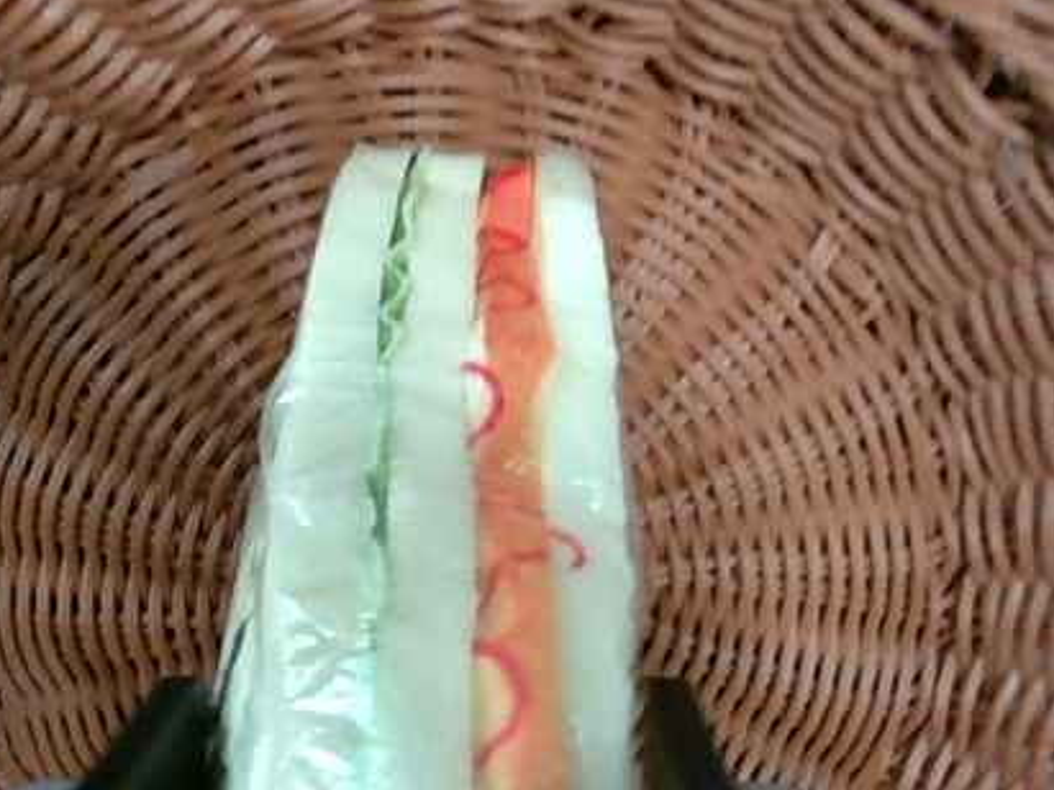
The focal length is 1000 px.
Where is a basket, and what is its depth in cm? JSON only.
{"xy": [911, 357], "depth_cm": 20.9}
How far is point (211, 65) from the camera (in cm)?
19.2
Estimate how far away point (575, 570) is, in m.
0.138
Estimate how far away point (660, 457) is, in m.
0.211
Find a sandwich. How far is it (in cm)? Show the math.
Pixel: (437, 539)
Edge pixels: (239, 571), (639, 571)
Size in the image = 639 - 239 = 400 px
Actual size ≈ 5.9 cm
Depth = focal length × actual size / size in the image = 1000 × 5.9 / 400 = 14.8 cm
